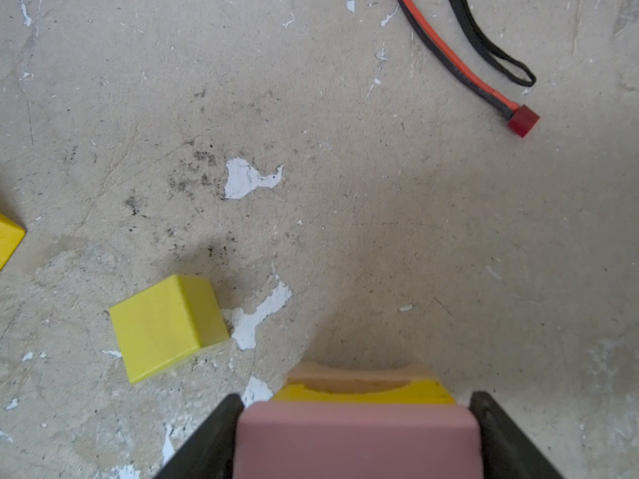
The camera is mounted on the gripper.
Along the approach direction, how far is the yellow block at (x=169, y=321) past the fingertips? Give it in m.
Answer: 0.042
am i left of the yellow block at (x=169, y=321)
Answer: nope
Quick sanity check: is the pink block at (x=331, y=462) closer than 0.026 metres to the end effector tips?
Answer: yep
